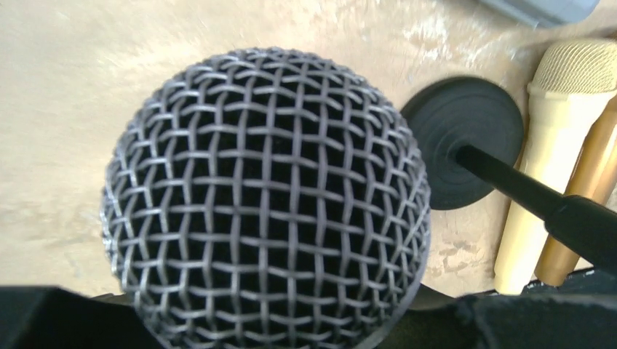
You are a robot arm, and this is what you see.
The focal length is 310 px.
Operator: closest to cam between the point at x=494, y=243 and the point at x=163, y=30?
1) the point at x=163, y=30
2) the point at x=494, y=243
Robot: 1
Operator: How far into the scene is the point at x=316, y=33, counting from the camera?
1) 5 cm
2) 41 cm
3) 20 cm
4) 10 cm
Robot: 3
Operator: Can you tell if the point at x=496, y=152 is closer to the camera than the point at x=378, y=288?
1) Yes
2) No
Robot: 2
Operator: How far off is the point at x=220, y=89 from the point at x=378, y=288?
1) 9 cm
2) 5 cm
Robot: 2
